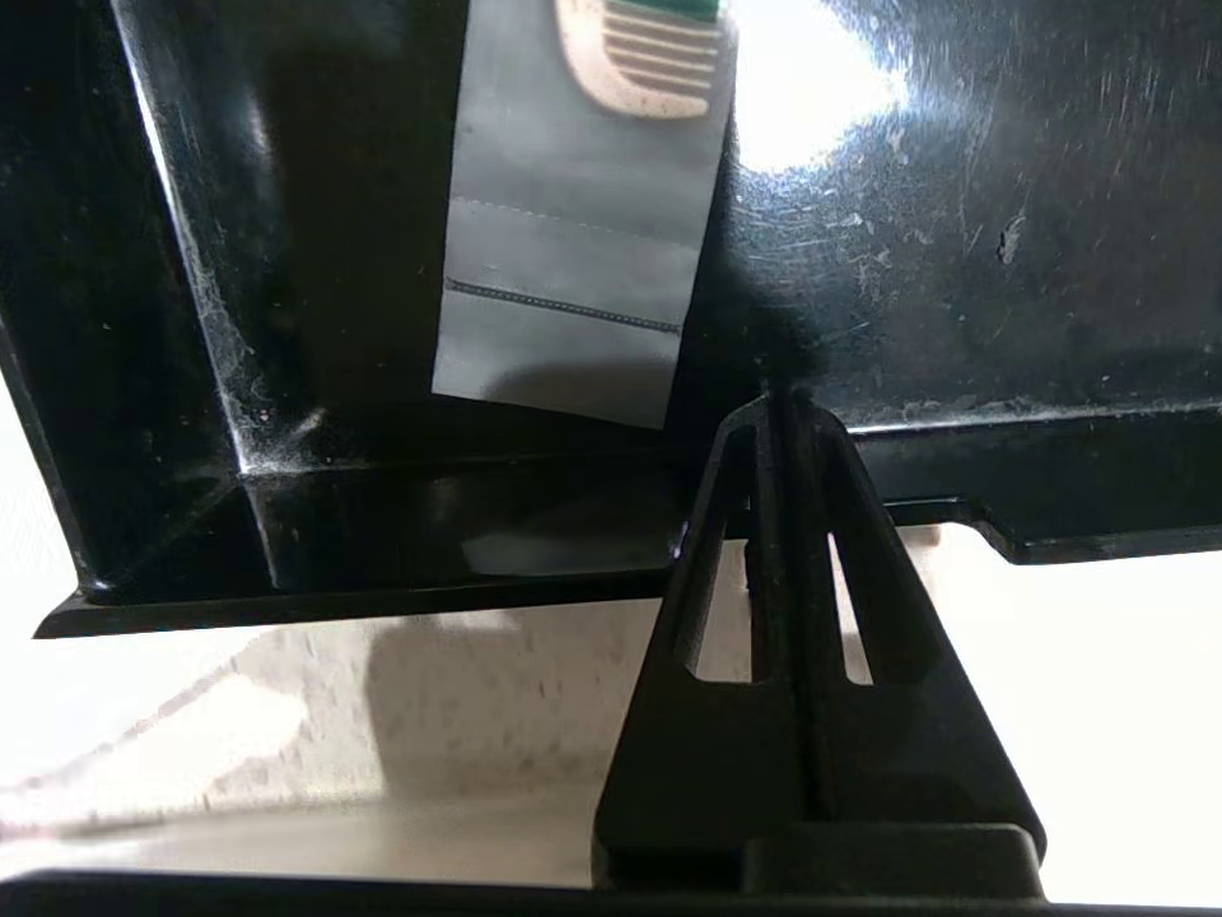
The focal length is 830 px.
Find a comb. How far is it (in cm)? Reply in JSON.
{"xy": [646, 57], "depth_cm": 13.3}
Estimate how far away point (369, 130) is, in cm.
13.4
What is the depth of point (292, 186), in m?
0.137
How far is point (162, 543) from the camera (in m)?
0.135
